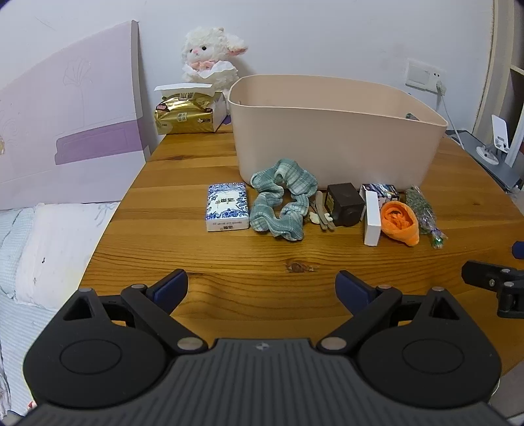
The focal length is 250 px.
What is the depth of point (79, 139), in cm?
58.9
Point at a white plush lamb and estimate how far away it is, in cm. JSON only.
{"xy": [208, 48], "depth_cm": 46.6}
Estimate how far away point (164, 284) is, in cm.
11.3
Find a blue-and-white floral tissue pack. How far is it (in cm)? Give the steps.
Pixel: (226, 212)
Edges: (206, 208), (247, 205)
Size in the image = √((247 − 206)² + (208 − 205)²) = 41 px
Actual size ≈ 4.7 cm
Depth = focal length × actual size ÷ size in the image = 250 × 4.7 ÷ 41 = 28.7 cm
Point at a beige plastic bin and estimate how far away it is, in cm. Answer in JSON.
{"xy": [346, 130], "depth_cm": 25.1}
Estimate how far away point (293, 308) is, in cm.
20.9
